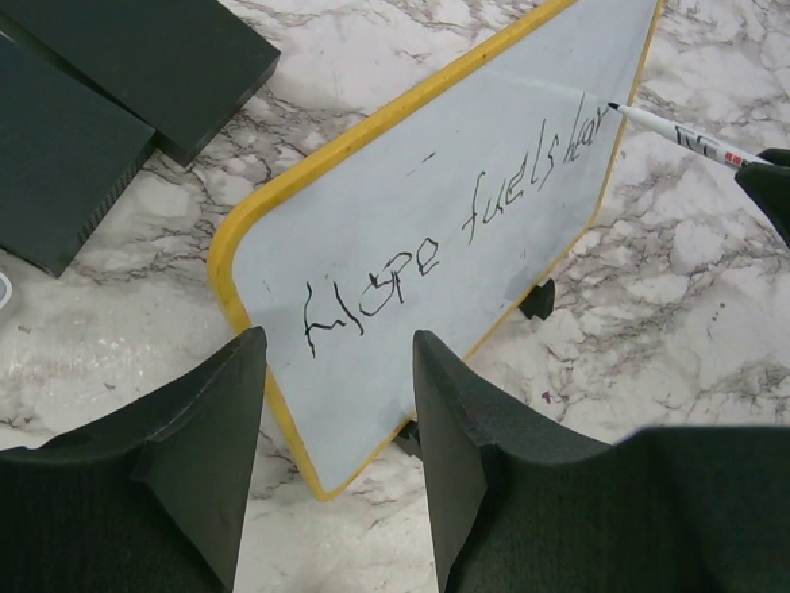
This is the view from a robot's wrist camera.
Question: Is the whiteboard @ <426, 222> inside 120 mm of the manipulator's finger tips?
A: Yes B: No
Answer: A

Question: gripper pushed 80 mm where it points... still short of the white marker @ <723, 153>?
A: No B: Yes
Answer: B

Question: Which way is the white marker @ <723, 153>, left or right of the gripper jaws?
A: right B: left
Answer: A

